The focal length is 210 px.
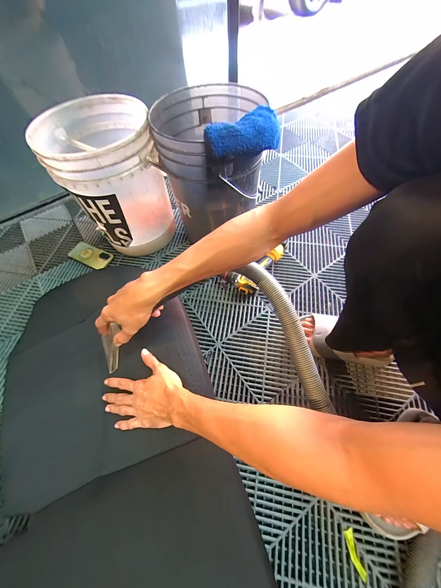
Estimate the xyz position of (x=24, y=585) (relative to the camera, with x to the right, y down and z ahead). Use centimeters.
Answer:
(-33.7, 50.0, 36.0)

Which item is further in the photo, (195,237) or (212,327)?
(195,237)

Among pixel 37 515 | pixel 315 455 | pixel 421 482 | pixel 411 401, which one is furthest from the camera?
pixel 411 401

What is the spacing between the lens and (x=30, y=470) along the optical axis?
0.449m

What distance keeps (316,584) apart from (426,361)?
0.469 meters

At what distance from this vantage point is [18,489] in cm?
44.5

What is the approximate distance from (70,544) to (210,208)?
0.750 meters

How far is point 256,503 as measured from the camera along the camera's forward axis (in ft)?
1.487

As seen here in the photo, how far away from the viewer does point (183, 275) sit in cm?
34.1

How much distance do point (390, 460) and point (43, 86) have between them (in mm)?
1530

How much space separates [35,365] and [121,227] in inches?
17.12

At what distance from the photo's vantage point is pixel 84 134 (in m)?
0.630

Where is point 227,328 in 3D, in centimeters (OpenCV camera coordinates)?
(2.2, 10.5, 64.6)

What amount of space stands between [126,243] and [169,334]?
41.6cm

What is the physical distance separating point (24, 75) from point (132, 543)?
150.4 centimetres

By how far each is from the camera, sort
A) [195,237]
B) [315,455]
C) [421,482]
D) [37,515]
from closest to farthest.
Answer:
1. [421,482]
2. [315,455]
3. [37,515]
4. [195,237]

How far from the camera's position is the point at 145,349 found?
44.0cm

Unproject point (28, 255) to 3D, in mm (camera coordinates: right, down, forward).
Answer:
(-742, -150, 813)

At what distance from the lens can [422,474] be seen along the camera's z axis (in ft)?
0.511

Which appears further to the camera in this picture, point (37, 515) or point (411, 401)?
point (411, 401)

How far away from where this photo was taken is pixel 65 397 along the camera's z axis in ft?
1.583

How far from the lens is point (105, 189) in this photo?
1.714ft

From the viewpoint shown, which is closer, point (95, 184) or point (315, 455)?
point (315, 455)
